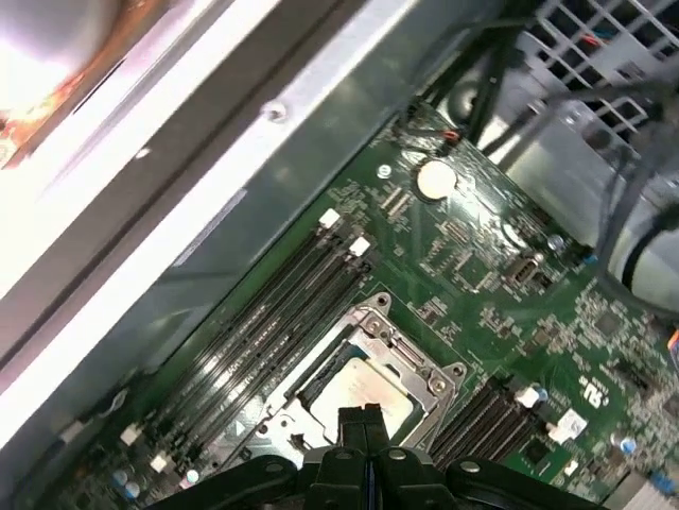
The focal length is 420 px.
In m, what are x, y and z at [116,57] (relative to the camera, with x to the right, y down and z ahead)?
(-0.131, -0.119, 0.246)

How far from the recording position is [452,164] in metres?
0.23

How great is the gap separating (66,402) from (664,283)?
0.989 ft

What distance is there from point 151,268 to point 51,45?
9.21 inches

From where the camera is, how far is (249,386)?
22.4cm

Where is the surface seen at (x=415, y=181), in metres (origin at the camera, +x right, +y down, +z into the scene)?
(0.042, -0.042, 0.226)

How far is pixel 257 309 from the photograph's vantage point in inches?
8.83

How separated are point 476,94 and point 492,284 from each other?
0.358 ft

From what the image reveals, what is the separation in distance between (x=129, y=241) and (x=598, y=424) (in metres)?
0.25

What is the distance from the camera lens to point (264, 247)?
0.21 metres

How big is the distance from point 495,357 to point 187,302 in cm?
16.1

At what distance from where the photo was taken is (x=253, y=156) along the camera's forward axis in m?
0.08

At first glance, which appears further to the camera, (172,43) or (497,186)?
(172,43)

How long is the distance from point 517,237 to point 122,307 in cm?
20.5

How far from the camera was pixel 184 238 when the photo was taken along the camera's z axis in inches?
3.03

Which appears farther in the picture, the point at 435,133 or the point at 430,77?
the point at 430,77

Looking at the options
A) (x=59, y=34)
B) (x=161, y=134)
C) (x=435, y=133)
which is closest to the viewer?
(x=161, y=134)

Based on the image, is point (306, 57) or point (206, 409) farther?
point (206, 409)

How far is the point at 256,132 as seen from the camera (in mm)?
77

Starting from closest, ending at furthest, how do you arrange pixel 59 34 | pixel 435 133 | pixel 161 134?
pixel 161 134 < pixel 435 133 < pixel 59 34

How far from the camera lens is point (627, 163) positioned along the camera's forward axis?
24.1cm

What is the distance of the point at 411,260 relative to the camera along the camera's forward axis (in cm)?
22.7

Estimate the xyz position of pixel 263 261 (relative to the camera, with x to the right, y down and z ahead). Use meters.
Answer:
(-0.039, 0.001, 0.225)
